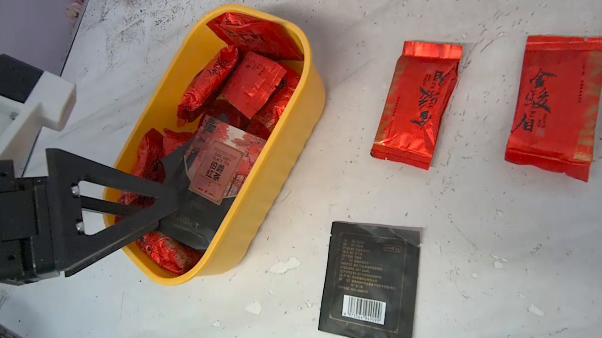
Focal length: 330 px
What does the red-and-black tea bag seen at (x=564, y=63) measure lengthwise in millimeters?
102

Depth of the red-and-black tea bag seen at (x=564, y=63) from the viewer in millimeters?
253

